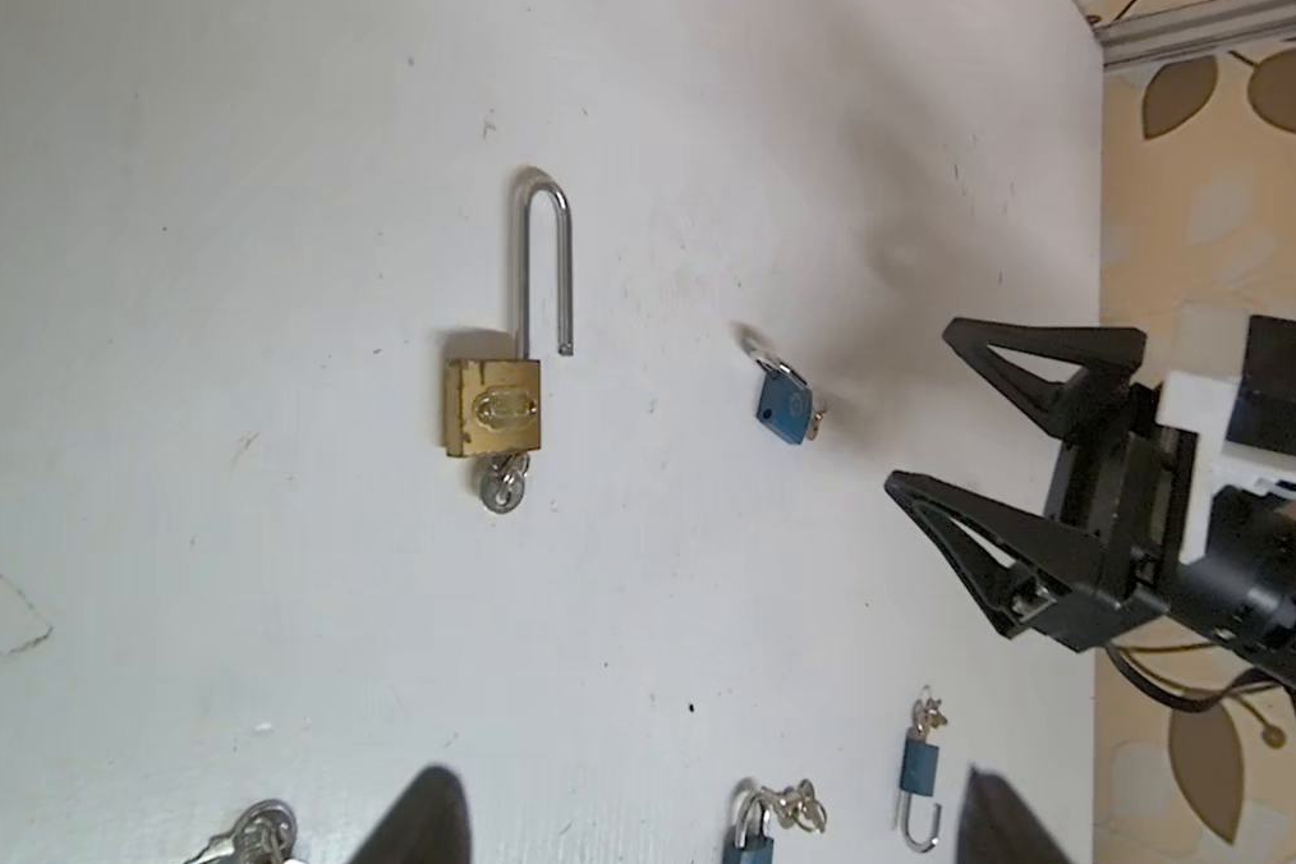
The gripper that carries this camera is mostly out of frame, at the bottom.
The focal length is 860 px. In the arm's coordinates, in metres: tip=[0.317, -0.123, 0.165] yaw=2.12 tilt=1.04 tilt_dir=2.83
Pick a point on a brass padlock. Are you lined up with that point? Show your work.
Brass padlock: pixel (492, 400)
Going straight down, the gripper lands at: (154, 648)
Offset right in the image ≈ 0.077 m
Offset up in the image ≈ 0.054 m
Image right, in the arm's axes = (cos(yaw), sin(yaw)) = (cos(2.12), sin(2.12)) = (-0.522, 0.853)
Image up, in the arm's axes = (-sin(yaw), cos(yaw)) = (-0.853, -0.522)
Move = offset right × image right + offset up × image up = 0.077 × (-0.522, 0.853) + 0.054 × (-0.853, -0.522) = (-0.086, 0.037) m
Goal = tip + move = (0.317, -0.123) + (-0.086, 0.037) = (0.231, -0.086) m
Length of the move = √((-0.086)² + 0.037²) = 0.094 m
Lined up (within 0.02 m)? 0.094 ≥ 0.02, so no
